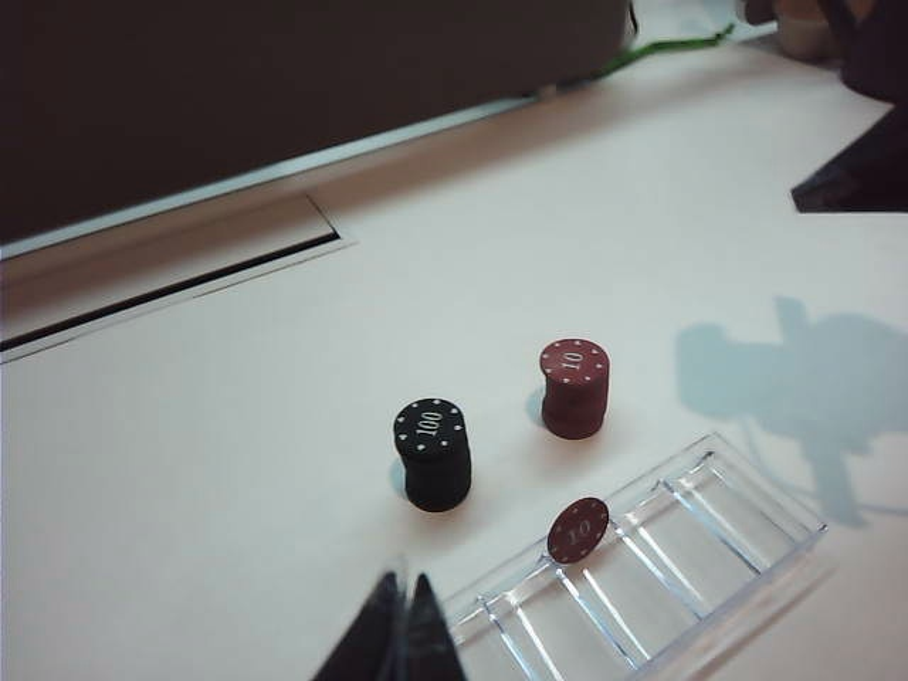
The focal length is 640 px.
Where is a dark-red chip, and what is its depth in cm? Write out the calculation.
Location: (578, 528)
Opposite edges: (551, 556), (604, 503)
Size in the image = √((604 - 551)² + (556 - 503)²) = 75 px
True size ≈ 3.8 cm
Depth = focal length × true size / size in the image = 640 × 3.8 / 75 = 32.4 cm
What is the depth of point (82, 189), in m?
0.570
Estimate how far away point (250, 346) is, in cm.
47.9
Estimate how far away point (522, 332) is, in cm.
47.5
